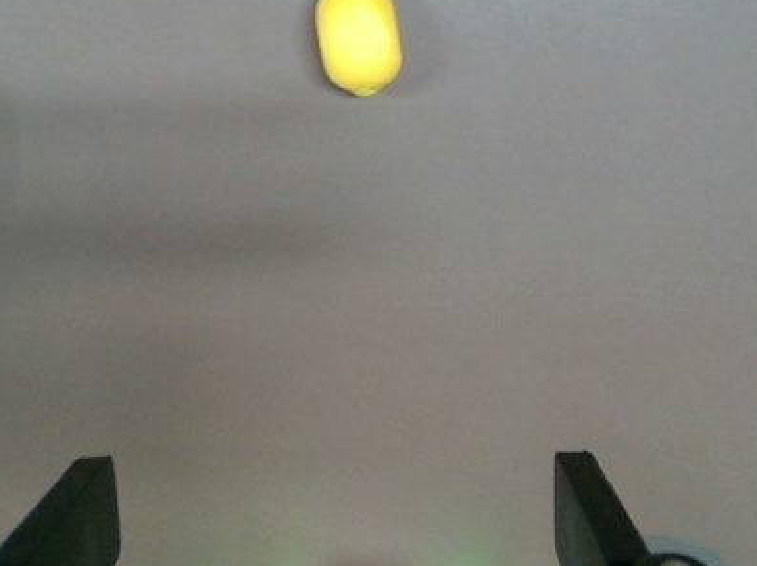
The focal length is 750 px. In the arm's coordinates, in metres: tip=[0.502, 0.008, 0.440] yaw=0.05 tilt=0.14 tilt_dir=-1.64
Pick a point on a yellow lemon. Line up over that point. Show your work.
Yellow lemon: at (354, 16)
Going straight down, the gripper lands at: (376, 129)
Offset right in the image: about -0.013 m
Offset up in the image: about 0.090 m
Image right, in the arm's axes = (cos(yaw), sin(yaw)) = (cos(0.05), sin(0.05)) = (0.999, 0.050)
Image up, in the arm's axes = (-sin(yaw), cos(yaw)) = (-0.050, 0.999)
Move = offset right * image right + offset up * image up = -0.013 * (0.999, 0.050) + 0.090 * (-0.050, 0.999) = (-0.017, 0.089) m
Goal = tip + move = (0.502, 0.008) + (-0.017, 0.089) = (0.485, 0.097) m
Distance to move = sqrt((-0.017)^2 + 0.089^2) = 0.091 m
Lined up to begin with (within 0.02 m)? 0.091 >= 0.02, so no
